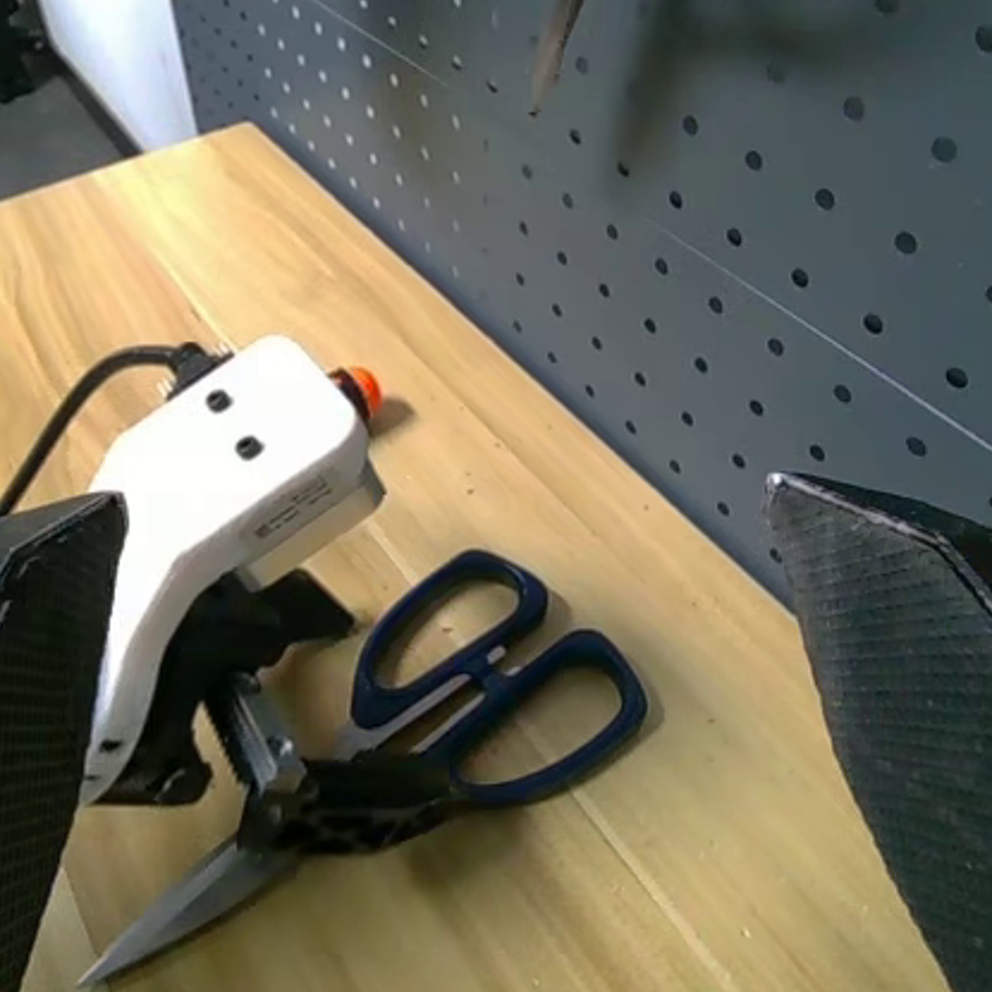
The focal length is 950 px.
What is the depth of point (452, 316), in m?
0.441
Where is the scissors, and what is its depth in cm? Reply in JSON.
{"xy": [233, 873], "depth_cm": 25.0}
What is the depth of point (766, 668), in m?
0.304
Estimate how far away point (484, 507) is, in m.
0.357
